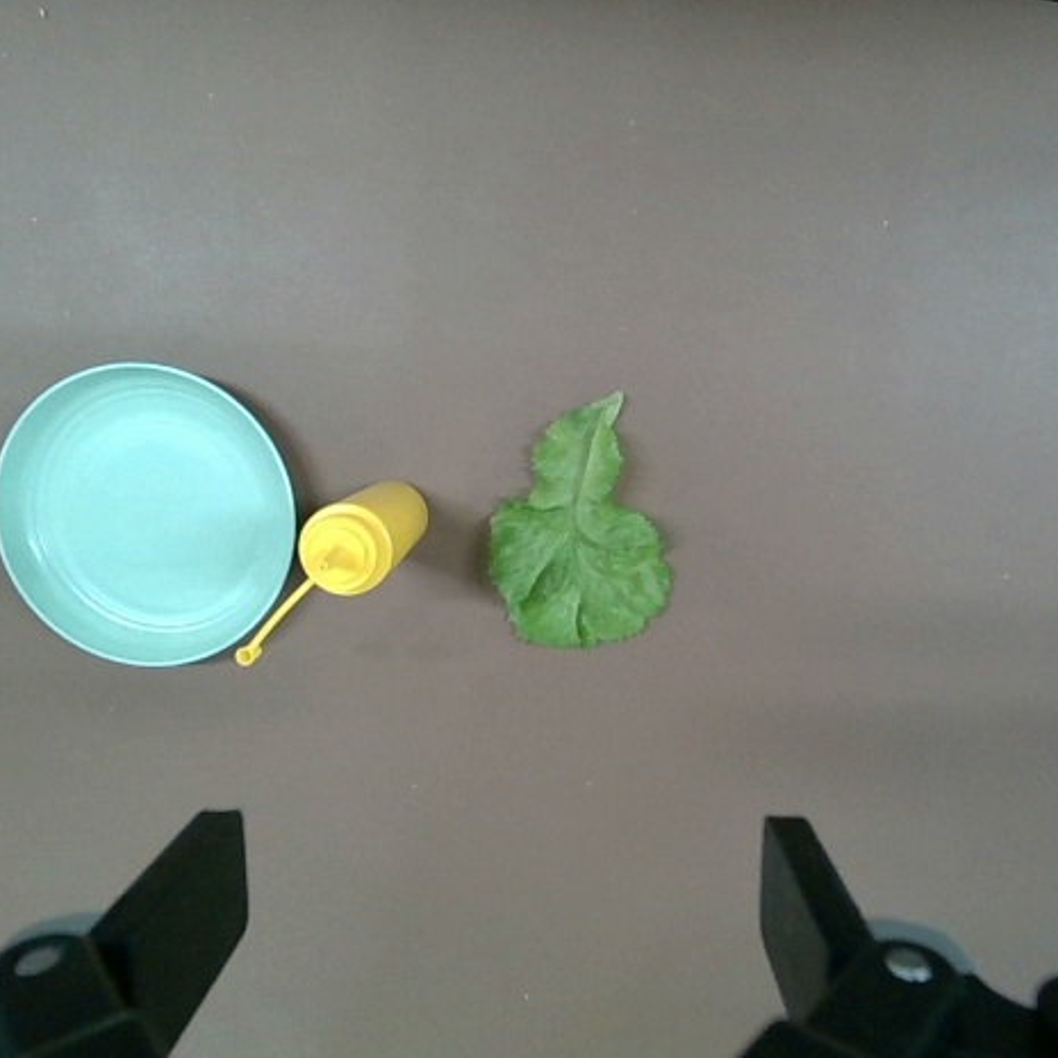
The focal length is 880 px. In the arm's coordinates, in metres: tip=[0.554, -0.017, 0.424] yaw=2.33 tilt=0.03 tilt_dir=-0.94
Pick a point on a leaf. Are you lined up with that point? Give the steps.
Leaf: at (576, 567)
Spot straight below the gripper: (564, 536)
Error right in the image ≈ 0.008 m
Error up in the image ≈ -0.021 m
Image right, in the arm's axes = (cos(yaw), sin(yaw)) = (cos(2.33), sin(2.33)) = (-0.688, 0.725)
Image up, in the arm's axes = (-sin(yaw), cos(yaw)) = (-0.725, -0.688)
Move = error right × image right + error up × image up = 0.008 × (-0.688, 0.725) + (-0.021) × (-0.725, -0.688) = (0.010, 0.020) m
Goal = tip + move = (0.554, -0.017) + (0.010, 0.020) = (0.564, 0.003) m
Distance to move = √(0.010² + 0.020²) = 0.022 m
Lined up (within 0.02 m)? 0.022 ≥ 0.02, so no
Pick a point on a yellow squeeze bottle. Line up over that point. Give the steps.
Yellow squeeze bottle: at (360, 535)
Spot straight below the gripper: (564, 536)
Error right in the image ≈ -0.097 m
Error up in the image ≈ 0.019 m
Image right, in the arm's axes = (cos(yaw), sin(yaw)) = (cos(2.33), sin(2.33)) = (-0.688, 0.725)
Image up, in the arm's axes = (-sin(yaw), cos(yaw)) = (-0.725, -0.688)
Move = error right × image right + error up × image up = -0.097 × (-0.688, 0.725) + 0.019 × (-0.725, -0.688) = (0.053, -0.083) m
Goal = tip + move = (0.554, -0.017) + (0.053, -0.083) = (0.607, -0.100) m
Distance to move = √(0.053² + (-0.083)²) = 0.098 m
Lined up before the move (within 0.02 m)? 0.098 ≥ 0.02, so no
